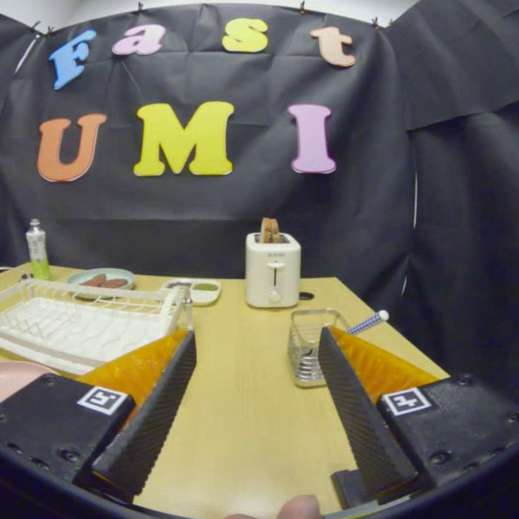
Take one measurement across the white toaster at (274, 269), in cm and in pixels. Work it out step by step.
Actual size ≈ 12.1 cm
Edges: (246, 269), (300, 269)
Size in the image = 300 - 246 = 54 px
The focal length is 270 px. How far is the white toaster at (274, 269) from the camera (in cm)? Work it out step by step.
Depth = focal length · actual size / size in the image = 270 · 12.1 / 54 = 60.5 cm
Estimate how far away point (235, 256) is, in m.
0.93
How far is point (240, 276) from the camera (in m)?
0.94
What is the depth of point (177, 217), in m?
0.90
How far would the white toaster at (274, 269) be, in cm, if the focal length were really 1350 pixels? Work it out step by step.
Depth = focal length · actual size / size in the image = 1350 · 12.1 / 54 = 302.5 cm
